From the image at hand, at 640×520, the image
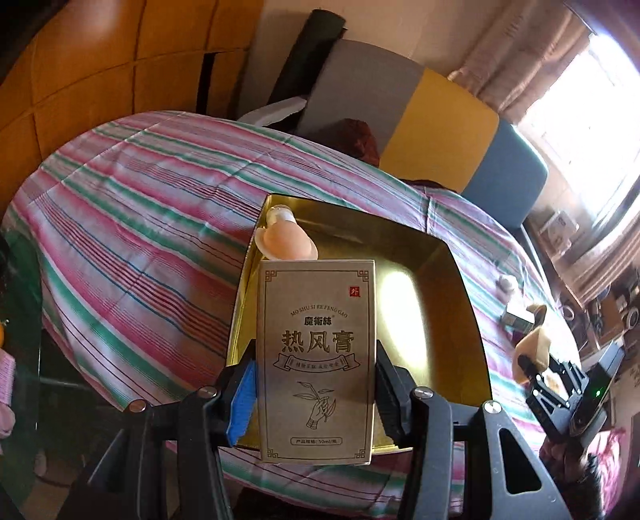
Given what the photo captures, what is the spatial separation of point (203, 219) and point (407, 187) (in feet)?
1.44

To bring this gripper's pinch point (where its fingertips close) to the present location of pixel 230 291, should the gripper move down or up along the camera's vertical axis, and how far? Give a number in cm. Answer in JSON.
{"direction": "up", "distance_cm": 2.3}

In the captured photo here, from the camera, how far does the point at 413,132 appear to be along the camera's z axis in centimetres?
79.3

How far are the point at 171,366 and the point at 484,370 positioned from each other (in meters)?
0.33

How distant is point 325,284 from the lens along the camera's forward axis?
10.5 cm

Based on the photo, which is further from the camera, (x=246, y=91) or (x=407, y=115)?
(x=246, y=91)

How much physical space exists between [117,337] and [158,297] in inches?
2.51

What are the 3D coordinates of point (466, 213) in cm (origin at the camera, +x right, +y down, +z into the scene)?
(37.7, -16.6, 51.4)

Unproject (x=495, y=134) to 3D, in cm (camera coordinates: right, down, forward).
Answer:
(74.7, -60.1, 67.9)

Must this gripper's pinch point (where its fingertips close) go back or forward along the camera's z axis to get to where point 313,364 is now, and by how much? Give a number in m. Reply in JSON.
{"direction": "back", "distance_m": 0.032}

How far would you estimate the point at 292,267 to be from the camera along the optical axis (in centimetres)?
10.8

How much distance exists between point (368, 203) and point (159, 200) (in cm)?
35.3

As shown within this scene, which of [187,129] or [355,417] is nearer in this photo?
[355,417]

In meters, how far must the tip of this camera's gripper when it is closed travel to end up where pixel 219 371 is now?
0.12

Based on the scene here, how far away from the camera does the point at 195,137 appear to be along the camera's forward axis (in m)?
0.42

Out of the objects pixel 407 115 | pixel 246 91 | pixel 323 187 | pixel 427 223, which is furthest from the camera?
pixel 246 91

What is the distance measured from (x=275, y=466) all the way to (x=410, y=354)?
0.20 meters

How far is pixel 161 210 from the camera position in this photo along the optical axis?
28.8 centimetres

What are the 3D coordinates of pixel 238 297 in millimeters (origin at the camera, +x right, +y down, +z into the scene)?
(-63, 15, 196)

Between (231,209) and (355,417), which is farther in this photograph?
(231,209)

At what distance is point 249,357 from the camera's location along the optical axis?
99 mm

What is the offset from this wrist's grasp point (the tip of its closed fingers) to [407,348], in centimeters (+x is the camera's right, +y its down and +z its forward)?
(11.2, 4.9, 14.6)

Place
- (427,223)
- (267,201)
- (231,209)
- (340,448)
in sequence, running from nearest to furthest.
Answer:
(340,448), (267,201), (231,209), (427,223)

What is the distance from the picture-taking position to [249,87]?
1.03 meters

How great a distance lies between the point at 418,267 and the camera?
36.4 centimetres

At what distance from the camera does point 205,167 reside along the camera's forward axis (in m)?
0.37

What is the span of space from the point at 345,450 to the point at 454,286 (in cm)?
29.2
